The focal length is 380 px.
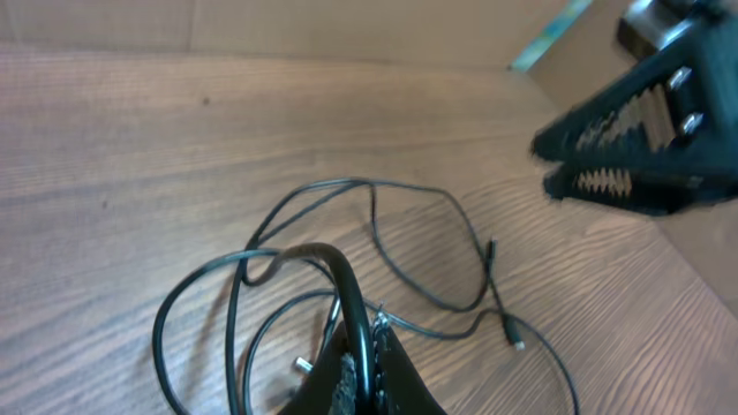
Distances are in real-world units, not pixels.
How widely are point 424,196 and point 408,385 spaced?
410 millimetres

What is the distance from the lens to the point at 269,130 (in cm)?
40.9

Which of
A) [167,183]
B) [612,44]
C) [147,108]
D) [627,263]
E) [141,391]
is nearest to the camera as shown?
[141,391]

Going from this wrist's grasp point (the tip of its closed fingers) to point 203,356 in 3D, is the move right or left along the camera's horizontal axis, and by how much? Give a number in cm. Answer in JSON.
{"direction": "left", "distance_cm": 11.8}

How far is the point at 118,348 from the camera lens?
245mm

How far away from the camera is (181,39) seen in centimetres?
40.5

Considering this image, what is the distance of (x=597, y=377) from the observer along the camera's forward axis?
0.428 metres

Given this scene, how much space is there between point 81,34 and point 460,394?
49.0 centimetres

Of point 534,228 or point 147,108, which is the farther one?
point 534,228

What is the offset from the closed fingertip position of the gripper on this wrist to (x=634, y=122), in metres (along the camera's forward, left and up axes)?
(0.083, -0.128, 0.075)

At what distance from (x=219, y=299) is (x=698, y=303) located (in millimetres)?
761

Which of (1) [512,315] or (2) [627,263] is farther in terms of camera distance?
(2) [627,263]

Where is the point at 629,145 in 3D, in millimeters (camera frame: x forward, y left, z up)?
(175, -122, 29)

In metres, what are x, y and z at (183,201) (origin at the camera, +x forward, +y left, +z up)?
(0.321, 0.161, 0.006)

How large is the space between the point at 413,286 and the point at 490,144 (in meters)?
0.329

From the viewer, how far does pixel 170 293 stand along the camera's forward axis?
0.909 ft

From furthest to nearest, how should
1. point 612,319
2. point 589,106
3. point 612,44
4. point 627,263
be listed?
point 612,44 > point 627,263 > point 612,319 > point 589,106

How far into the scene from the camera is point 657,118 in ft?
0.558

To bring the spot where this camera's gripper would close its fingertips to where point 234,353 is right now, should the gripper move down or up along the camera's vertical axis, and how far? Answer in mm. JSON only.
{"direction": "down", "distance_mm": 73}

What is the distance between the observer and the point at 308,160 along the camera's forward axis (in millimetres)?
411

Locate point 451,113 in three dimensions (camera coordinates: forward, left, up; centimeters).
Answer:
(60.5, -13.1, 15.3)

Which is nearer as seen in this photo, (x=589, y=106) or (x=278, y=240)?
(x=589, y=106)

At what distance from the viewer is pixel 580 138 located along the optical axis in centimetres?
18.9

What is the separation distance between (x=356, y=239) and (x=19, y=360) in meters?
0.260

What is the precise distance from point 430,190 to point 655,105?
0.310 m

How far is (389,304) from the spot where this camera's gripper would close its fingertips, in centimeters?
26.9

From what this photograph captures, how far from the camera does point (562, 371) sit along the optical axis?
0.409 metres
